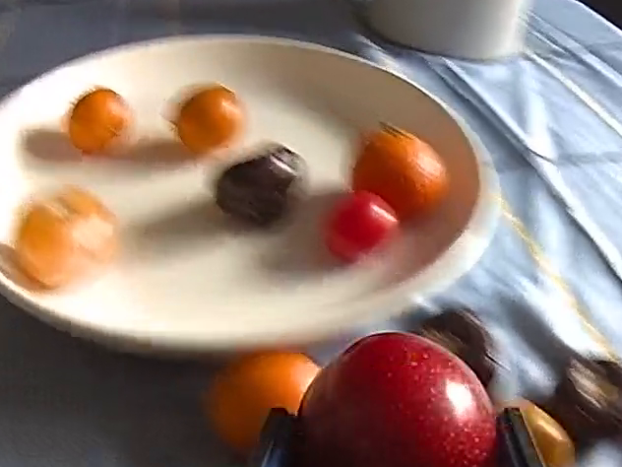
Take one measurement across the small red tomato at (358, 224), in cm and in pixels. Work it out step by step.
Physical size ≈ 3.1 cm
Opposite edges: (330, 253), (383, 200)
Size in the image = √((383 - 330)² + (253 - 200)²) = 75 px
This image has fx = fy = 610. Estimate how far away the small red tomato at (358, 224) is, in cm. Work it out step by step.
Depth = focal length · physical size / size in the image = 610 · 3.1 / 75 = 25.2 cm
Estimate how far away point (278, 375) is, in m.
0.185
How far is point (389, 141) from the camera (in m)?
0.272
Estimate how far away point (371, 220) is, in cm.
25.1
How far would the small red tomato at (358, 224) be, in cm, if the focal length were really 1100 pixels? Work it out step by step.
Depth = focal length · physical size / size in the image = 1100 · 3.1 / 75 = 45.5 cm
